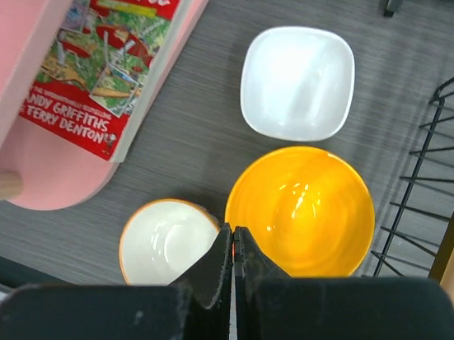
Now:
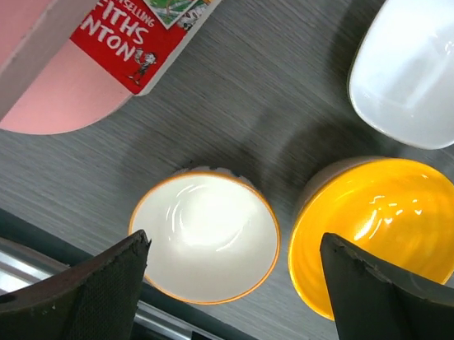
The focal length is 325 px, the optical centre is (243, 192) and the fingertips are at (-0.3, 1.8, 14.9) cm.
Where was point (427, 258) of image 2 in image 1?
[356, 223]
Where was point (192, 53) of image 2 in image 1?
[150, 132]
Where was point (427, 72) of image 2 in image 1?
[313, 92]
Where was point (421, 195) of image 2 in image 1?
[325, 173]
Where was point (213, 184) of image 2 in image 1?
[176, 214]
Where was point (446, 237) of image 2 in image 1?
[358, 200]
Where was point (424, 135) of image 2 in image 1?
[321, 131]
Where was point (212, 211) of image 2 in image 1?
[186, 238]
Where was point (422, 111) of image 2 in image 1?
[318, 118]
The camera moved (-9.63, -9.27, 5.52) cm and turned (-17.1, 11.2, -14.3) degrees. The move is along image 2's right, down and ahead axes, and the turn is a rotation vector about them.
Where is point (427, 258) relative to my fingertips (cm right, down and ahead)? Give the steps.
Same point in image 1: (356, 223)
Lens distortion: small
Without the rotation = (356, 223) rotated by (17.1, -11.2, 14.3) degrees = (290, 145)
Shift in x = 290 - 427 = -137 px
Pixels from centre = 290 - 243 = 47 px
Depth = (focal length * move right - pixels from centre * move ahead) / shift = (325 * (-9.63) - 47 * 5.52) / (-137) = (-3129.75 - 259.44) / (-137) = -3389.19 / (-137) = 24.7 cm
Right of the camera: about 14.2 cm
Down from the camera: about 5.1 cm
From the fingertips = (right, down, depth) - fingertips = (14.2, 5.1, 24.7) - (-0.3, 1.8, 14.9) = (14.5, 3.3, 9.8) cm
Between the fingers? no
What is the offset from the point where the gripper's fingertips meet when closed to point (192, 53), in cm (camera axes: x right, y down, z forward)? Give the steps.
Same point in image 1: (150, 132)
Lens distortion: small
Without the rotation = (150, 132) rotated by (17.1, -11.2, 14.3) degrees = (95, -23)
Shift in x = 95 - 192 = -97 px
Pixels from centre = 95 - 243 = -148 px
Depth = (focal length * move right - pixels from centre * move ahead) / shift = (325 * (-9.63) - (-148) * 5.52) / (-97) = (-3129.75 - (-816.96)) / (-97) = -2312.79 / (-97) = 23.8 cm
Right of the camera = (x - centre x) * depth / focal length = (192 - 243) * 23.8 / 325 = -3.7 cm
Down from the camera = (y - centre y) * depth / focal length = (53 - 192) * 23.8 / 325 = -10.2 cm
From the fingertips = (right, down, depth) - fingertips = (-3.7, -10.2, 23.8) - (-0.3, 1.8, 14.9) = (-3.4, -12.0, 8.9) cm
Between the fingers? no
